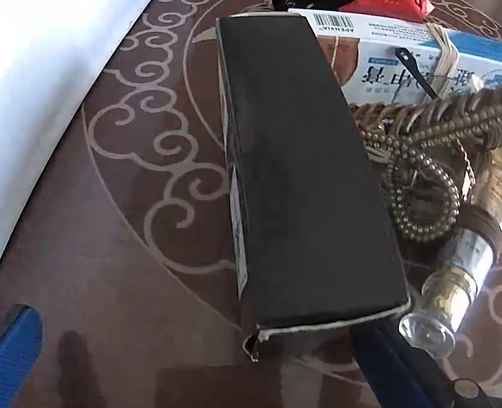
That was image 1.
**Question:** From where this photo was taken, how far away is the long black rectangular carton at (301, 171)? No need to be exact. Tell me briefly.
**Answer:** 9 centimetres from the camera.

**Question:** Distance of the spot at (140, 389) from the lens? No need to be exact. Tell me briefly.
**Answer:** About 11 centimetres.

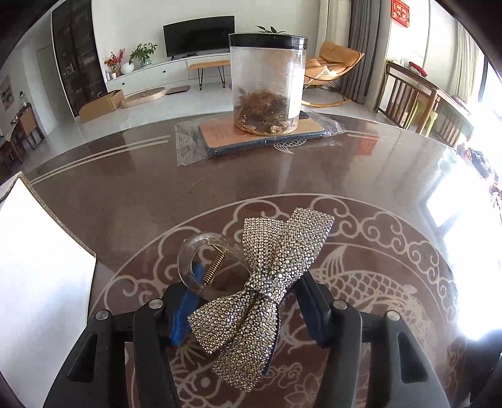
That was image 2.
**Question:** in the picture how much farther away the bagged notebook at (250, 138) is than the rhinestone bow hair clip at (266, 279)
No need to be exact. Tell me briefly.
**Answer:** About 13 centimetres further away.

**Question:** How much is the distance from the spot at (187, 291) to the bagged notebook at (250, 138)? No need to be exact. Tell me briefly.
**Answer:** About 18 centimetres.

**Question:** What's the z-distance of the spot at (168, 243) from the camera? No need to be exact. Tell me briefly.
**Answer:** Maybe 14 centimetres.

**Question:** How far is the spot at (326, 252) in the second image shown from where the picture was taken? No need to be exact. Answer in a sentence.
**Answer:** It's about 14 centimetres away.

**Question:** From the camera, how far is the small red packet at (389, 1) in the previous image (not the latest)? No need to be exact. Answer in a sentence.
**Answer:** It's about 17 centimetres away.

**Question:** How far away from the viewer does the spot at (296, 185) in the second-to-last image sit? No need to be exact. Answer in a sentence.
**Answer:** It's 9 centimetres away.

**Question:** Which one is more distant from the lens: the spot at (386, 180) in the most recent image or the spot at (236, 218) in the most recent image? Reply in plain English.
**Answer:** Looks like the spot at (386, 180) in the most recent image.

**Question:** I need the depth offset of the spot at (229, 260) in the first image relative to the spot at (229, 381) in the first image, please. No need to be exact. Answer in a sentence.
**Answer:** The spot at (229, 260) in the first image sits 2 centimetres further back.

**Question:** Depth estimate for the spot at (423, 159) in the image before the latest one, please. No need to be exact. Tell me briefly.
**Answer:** Roughly 13 centimetres.

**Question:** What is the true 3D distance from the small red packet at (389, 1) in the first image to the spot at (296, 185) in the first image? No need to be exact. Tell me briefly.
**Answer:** Approximately 15 centimetres.

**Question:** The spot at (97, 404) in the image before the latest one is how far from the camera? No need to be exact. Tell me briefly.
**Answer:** Looks like 11 centimetres.

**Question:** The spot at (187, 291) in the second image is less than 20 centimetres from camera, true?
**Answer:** Yes.

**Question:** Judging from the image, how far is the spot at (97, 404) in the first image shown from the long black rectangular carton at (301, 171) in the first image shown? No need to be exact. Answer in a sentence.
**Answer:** The distance is about 10 centimetres.

